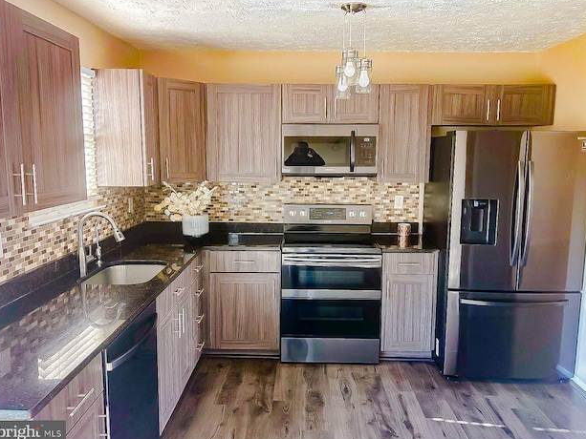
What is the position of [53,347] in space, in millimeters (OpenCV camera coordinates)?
(-851, 456, 1565)

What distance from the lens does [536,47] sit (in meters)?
3.33

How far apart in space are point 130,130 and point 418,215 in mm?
2370

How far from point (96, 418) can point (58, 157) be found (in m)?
1.04

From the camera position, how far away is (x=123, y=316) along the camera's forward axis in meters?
1.87

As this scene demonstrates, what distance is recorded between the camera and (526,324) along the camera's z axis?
3.02 m

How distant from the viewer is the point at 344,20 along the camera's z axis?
2.68 metres

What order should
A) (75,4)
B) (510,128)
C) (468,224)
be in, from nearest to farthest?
(75,4)
(468,224)
(510,128)

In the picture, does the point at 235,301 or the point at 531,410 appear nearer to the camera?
the point at 531,410

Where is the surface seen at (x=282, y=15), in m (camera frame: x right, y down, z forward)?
(-0.06, -1.21, 2.59)

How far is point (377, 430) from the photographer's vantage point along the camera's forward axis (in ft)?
8.39

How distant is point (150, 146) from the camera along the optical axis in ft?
9.58

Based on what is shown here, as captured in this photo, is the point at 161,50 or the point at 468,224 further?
the point at 161,50

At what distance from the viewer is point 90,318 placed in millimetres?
1841

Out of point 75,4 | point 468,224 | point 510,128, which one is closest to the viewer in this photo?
point 75,4

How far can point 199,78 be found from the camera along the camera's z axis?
11.9 feet

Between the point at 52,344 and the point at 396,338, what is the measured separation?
8.10 feet

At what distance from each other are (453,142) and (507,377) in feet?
5.56

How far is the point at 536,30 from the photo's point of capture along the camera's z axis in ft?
9.31

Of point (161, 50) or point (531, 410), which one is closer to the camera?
point (531, 410)

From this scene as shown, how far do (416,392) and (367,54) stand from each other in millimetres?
2614

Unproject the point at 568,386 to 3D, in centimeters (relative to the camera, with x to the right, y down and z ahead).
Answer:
(193, 117, 305)

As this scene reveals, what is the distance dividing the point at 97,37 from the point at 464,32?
2444 millimetres
